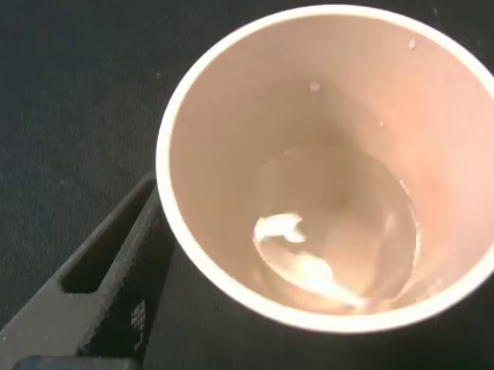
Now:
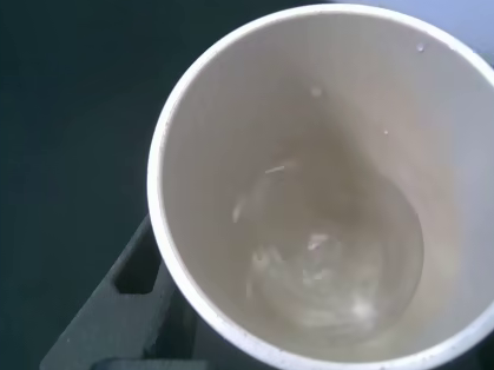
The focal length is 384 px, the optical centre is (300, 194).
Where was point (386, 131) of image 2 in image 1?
moved
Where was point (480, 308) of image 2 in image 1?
on the gripper
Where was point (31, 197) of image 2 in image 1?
[102, 75]
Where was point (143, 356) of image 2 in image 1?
on the gripper
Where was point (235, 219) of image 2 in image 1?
moved
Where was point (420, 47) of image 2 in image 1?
moved
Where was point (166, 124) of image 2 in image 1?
moved
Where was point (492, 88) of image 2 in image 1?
moved
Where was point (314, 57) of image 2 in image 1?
moved
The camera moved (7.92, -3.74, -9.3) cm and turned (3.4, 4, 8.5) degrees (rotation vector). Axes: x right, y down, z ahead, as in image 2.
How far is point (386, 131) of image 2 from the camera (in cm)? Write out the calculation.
In image 1: it moved, so can't triangulate
Depth by eye ~ 11.6 cm
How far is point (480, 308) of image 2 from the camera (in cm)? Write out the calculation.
In image 1: it moves with the camera, so can't triangulate
Depth by eye ~ 7.1 cm
